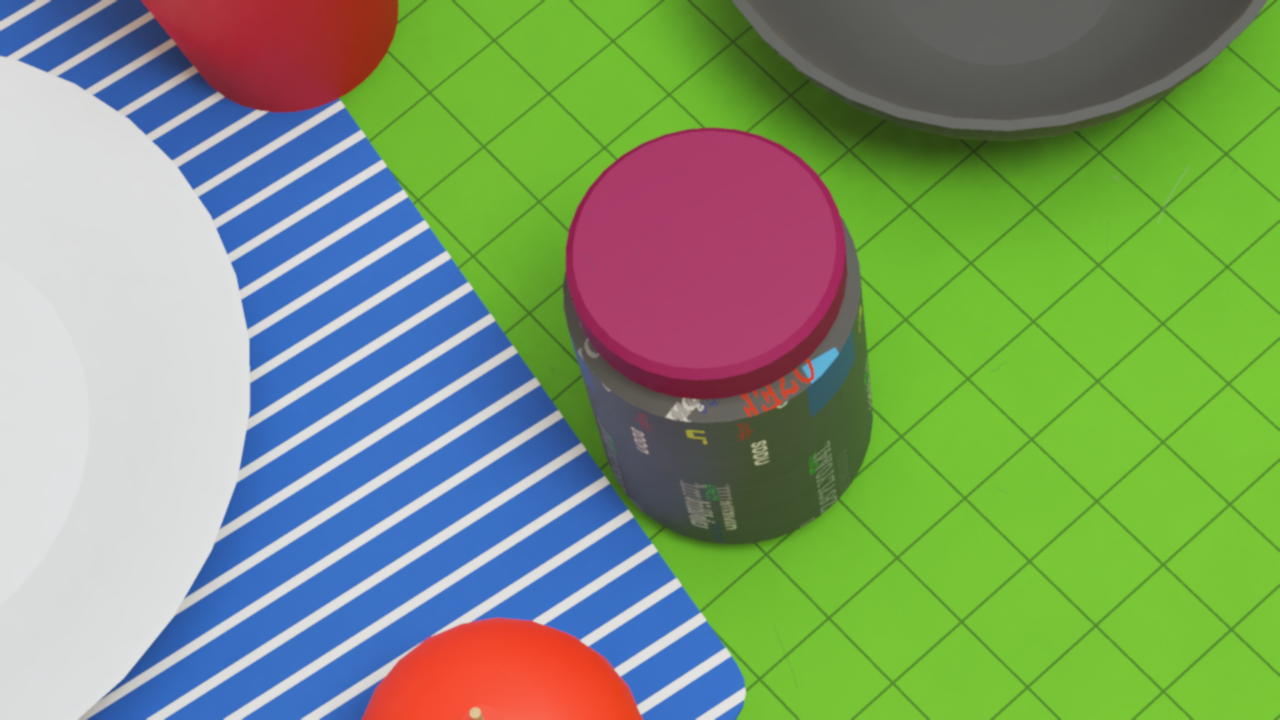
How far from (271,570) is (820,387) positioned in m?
0.166

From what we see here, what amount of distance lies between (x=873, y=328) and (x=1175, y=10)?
0.119 metres

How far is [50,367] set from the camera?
82.7cm

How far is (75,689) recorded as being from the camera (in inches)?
30.30

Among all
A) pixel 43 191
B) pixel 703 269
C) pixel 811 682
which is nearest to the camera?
pixel 703 269

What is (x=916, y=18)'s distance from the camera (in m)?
0.845

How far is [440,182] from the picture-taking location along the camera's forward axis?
2.769 feet

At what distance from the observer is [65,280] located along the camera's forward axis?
83.5 centimetres

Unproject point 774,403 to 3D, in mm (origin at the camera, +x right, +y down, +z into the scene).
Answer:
(31, 10, 714)

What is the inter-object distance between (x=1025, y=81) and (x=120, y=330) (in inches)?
9.87

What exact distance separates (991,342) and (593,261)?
14.1 centimetres

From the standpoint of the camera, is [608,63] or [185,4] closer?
[185,4]

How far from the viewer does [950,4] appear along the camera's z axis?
846mm

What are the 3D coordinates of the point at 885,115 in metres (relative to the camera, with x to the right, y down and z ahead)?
(0.062, -0.062, 0.782)

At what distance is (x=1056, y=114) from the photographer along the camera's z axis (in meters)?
0.811

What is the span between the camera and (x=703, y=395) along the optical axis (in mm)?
707

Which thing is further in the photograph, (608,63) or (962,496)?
(608,63)
